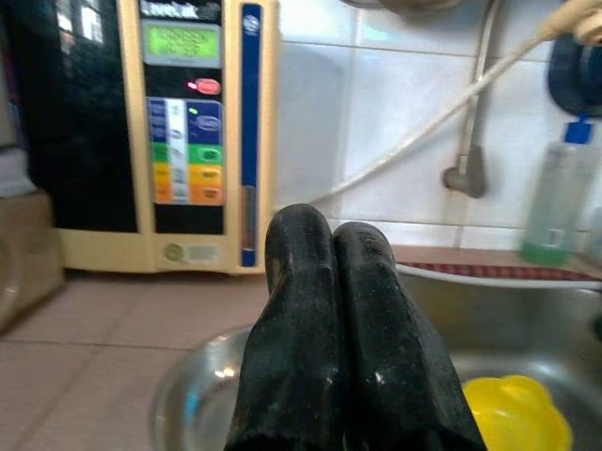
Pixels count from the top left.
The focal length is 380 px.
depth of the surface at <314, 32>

493 mm

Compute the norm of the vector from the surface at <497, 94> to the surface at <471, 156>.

116 mm

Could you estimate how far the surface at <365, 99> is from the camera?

520 mm

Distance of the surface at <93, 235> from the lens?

372 mm

